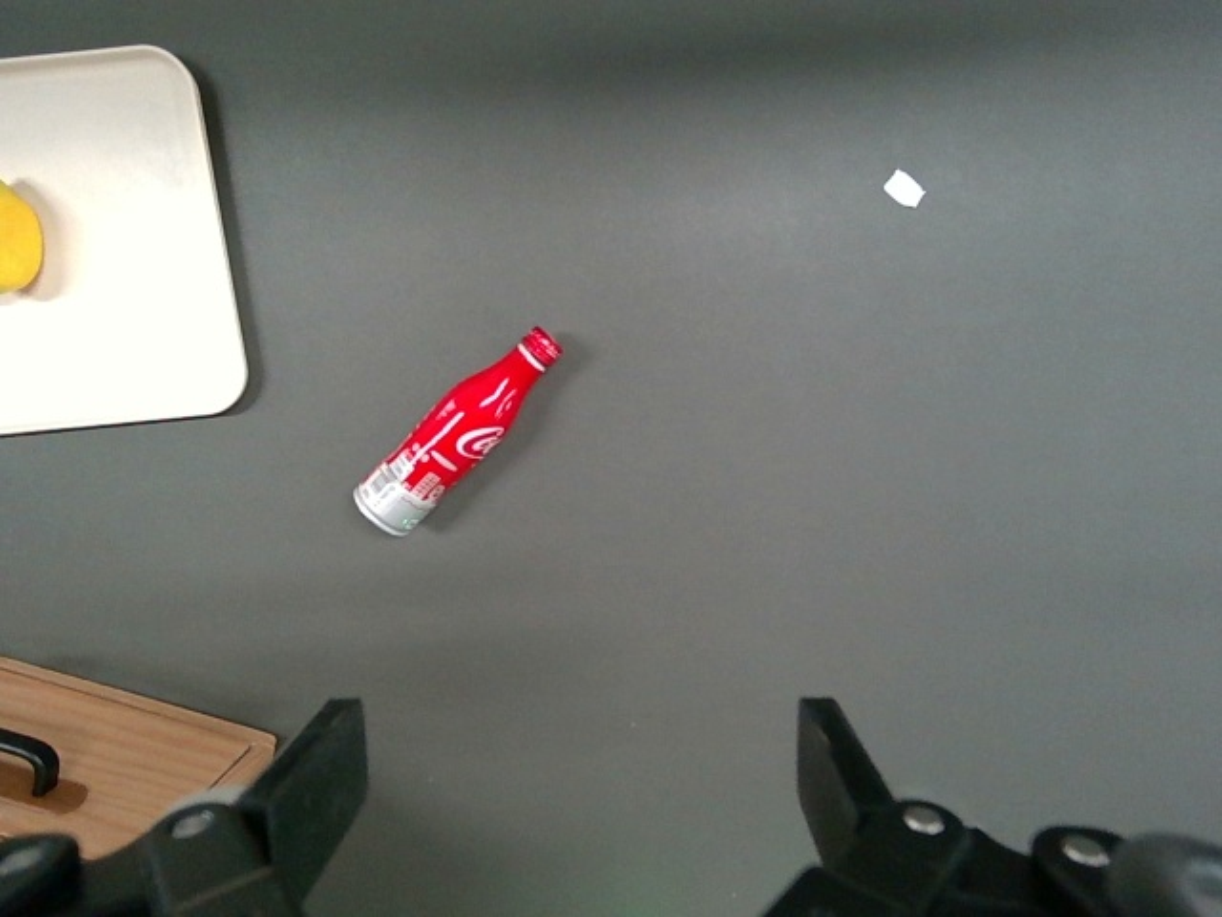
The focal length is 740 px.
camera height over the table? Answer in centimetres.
57.6

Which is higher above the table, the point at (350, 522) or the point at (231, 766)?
point at (231, 766)

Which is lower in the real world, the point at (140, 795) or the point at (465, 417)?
point at (465, 417)

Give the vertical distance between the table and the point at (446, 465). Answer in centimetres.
6.3

